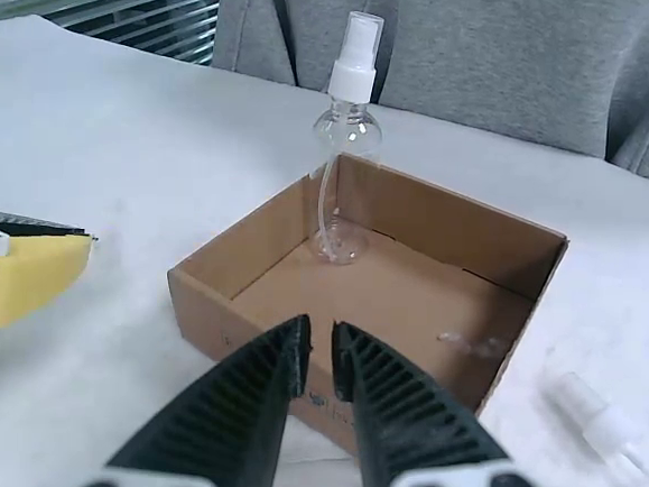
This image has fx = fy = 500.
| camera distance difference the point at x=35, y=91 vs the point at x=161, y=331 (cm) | 22.4 |
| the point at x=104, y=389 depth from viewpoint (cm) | 26.2 |
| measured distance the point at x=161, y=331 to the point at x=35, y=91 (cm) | 35.8 |
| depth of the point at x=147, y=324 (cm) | 29.6 |
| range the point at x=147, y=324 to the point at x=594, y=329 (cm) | 26.9 |
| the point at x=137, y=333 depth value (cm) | 29.0 |
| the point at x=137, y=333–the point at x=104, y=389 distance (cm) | 3.7 |
